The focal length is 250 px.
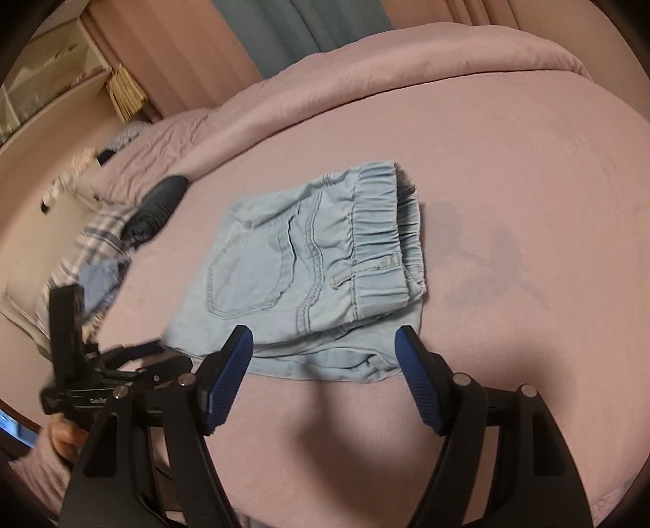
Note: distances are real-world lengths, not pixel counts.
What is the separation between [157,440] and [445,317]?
0.942 ft

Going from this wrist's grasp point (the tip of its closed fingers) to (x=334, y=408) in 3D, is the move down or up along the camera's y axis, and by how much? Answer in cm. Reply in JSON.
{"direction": "down", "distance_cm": 5.0}

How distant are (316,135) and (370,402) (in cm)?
44.0

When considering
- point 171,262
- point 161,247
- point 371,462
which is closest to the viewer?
point 371,462

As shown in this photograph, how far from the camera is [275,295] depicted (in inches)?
7.01

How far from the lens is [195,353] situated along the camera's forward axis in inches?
7.51

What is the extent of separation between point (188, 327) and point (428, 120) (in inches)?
15.62

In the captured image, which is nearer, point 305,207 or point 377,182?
point 377,182

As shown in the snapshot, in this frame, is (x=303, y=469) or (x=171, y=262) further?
(x=171, y=262)

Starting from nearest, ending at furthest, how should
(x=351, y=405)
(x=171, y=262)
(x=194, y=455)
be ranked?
(x=194, y=455), (x=351, y=405), (x=171, y=262)

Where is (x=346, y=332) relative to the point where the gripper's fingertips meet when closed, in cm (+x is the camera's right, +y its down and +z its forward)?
(1.1, 0.5, 2.6)

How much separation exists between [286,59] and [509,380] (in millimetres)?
1409

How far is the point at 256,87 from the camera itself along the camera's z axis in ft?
2.979

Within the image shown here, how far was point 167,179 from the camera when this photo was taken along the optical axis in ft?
2.049

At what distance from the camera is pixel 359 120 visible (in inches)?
15.14

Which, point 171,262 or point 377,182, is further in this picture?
point 171,262

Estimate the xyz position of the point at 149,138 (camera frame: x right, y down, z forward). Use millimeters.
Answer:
(-857, -623, 861)

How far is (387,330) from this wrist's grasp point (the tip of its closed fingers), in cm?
4.0

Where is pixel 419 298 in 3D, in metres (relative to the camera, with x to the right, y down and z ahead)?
(0.059, 0.020, 0.151)

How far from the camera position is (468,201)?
0.598ft

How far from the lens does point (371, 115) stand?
1.242 ft

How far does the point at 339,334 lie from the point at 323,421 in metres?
0.058

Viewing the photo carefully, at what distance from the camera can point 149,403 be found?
0.205 feet

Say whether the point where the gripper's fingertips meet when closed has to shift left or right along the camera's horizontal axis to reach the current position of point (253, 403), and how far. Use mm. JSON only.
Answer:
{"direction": "left", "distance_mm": 56}

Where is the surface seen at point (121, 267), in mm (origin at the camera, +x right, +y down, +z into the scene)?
(-574, 0, 527)

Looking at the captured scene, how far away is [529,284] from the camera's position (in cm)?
12.2

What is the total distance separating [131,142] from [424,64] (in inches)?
50.57
